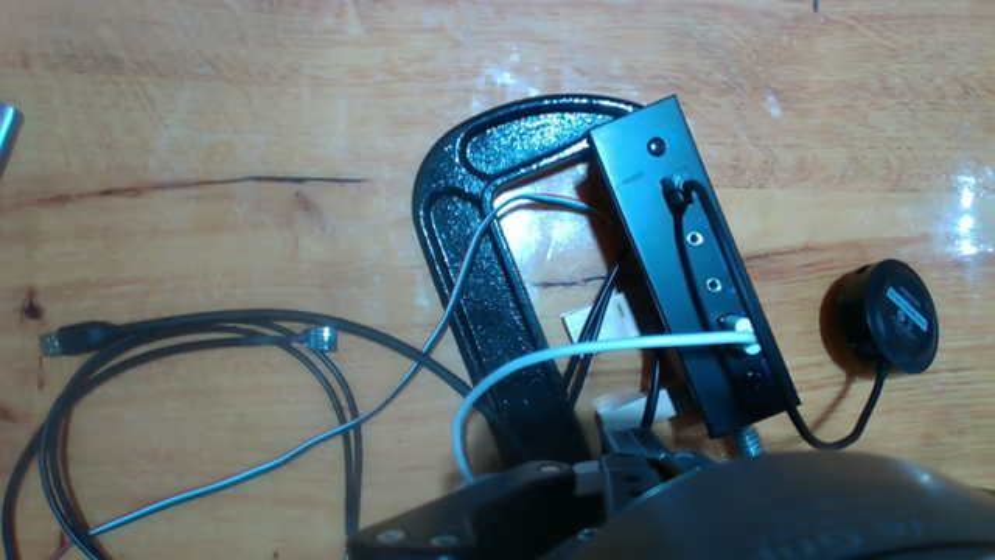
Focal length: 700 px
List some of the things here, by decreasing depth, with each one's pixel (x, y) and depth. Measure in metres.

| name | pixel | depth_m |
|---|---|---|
| black usb cable | [307, 336] | 0.385 |
| black round puck | [886, 310] | 0.359 |

